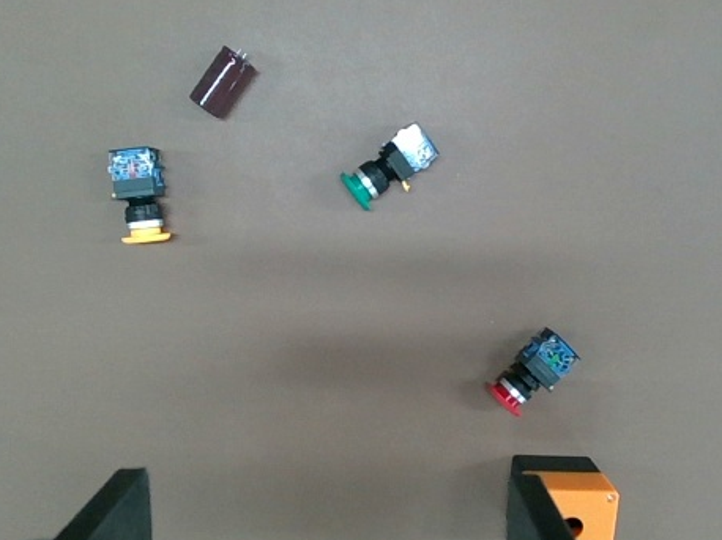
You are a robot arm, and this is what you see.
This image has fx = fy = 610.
Straight-line range from the fingertips to the brown capacitor near (229, 76): 15.7 inches.
